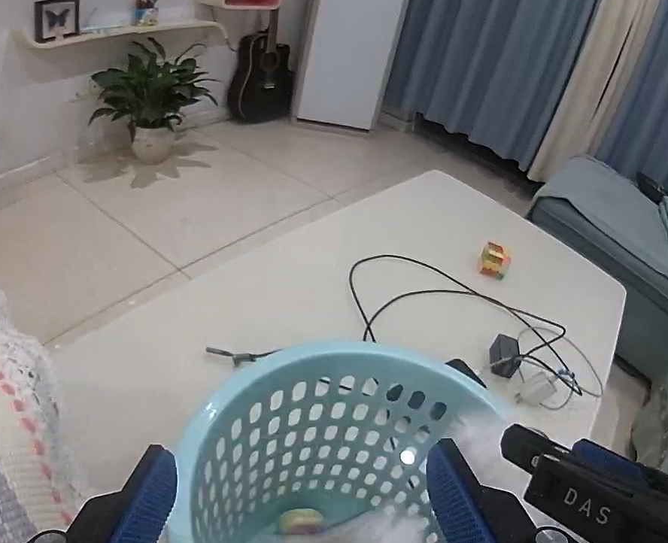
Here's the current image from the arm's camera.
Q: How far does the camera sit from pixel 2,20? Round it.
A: Approximately 114 centimeters
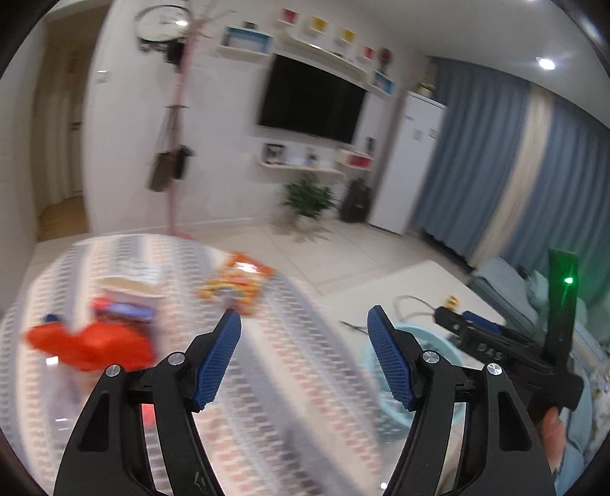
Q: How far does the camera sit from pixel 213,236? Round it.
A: Approximately 179 centimeters
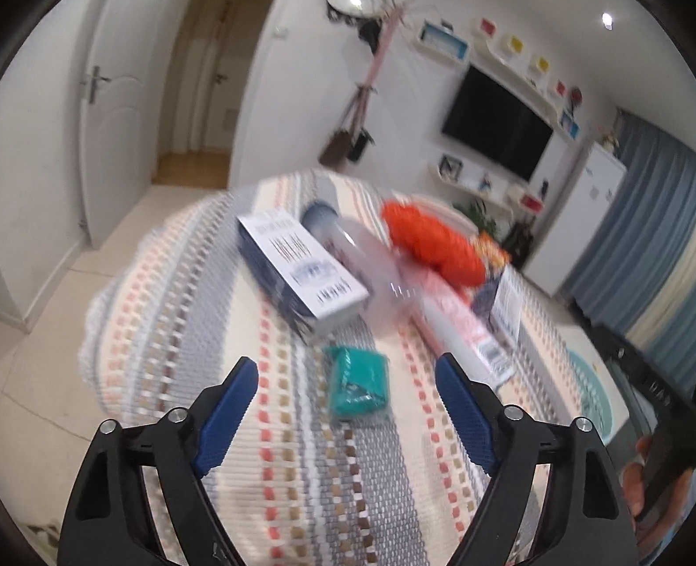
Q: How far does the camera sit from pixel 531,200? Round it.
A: Approximately 198 centimeters
